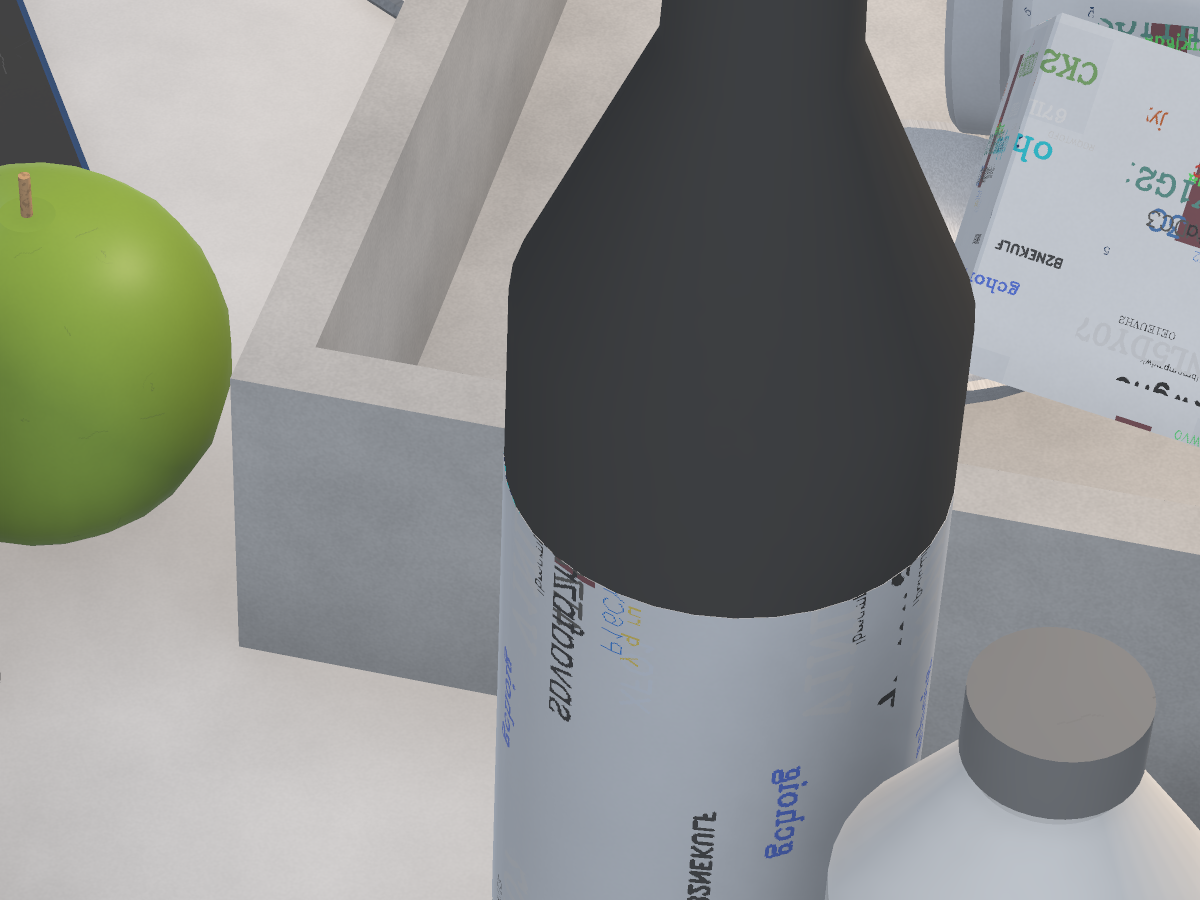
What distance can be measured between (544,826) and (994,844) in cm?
9.7

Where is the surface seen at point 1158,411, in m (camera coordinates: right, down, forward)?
(0.113, -0.008, 0.830)

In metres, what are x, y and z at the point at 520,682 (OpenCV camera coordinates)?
(-0.014, 0.040, 0.702)

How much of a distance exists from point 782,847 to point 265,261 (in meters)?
0.303

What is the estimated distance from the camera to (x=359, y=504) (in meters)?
0.830

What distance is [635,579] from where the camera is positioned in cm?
66.1

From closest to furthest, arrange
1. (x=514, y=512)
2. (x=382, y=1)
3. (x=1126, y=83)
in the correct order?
(x=514, y=512)
(x=1126, y=83)
(x=382, y=1)

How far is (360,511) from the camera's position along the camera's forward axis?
83.1 centimetres

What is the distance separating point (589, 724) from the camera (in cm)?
68.9

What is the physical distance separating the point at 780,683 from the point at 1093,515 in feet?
0.460

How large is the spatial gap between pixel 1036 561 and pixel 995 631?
22 mm

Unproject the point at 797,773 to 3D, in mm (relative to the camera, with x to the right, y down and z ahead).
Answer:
(33, 54, 689)

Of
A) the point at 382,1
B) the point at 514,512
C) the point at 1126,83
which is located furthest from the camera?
the point at 382,1

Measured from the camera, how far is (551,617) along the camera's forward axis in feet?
2.234

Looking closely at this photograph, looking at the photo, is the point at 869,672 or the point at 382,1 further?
the point at 382,1

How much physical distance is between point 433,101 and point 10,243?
105 millimetres

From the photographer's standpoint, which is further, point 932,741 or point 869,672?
point 932,741

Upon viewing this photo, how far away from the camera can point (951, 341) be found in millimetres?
653

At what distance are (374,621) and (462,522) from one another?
0.123 ft

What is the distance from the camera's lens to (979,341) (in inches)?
32.66

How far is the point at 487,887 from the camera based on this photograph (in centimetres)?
81.7

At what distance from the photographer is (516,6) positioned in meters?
0.970

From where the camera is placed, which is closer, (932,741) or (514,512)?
(514,512)
